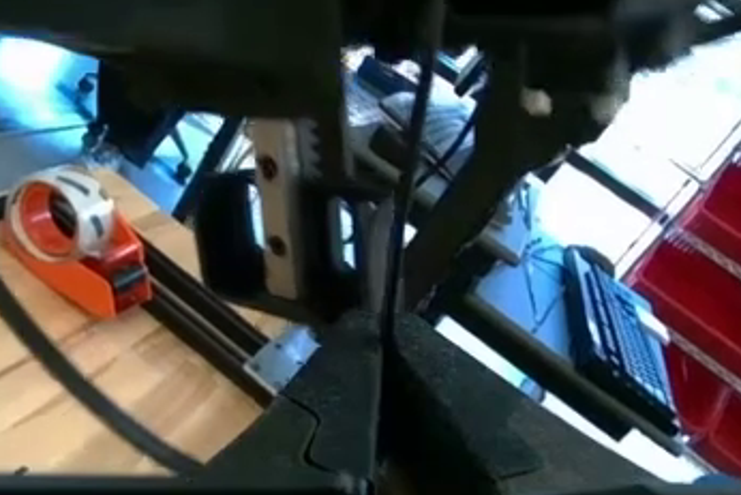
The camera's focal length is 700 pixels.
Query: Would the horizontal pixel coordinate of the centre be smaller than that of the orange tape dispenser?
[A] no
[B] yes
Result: [A] no
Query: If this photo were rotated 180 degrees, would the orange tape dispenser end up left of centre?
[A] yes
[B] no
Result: [B] no
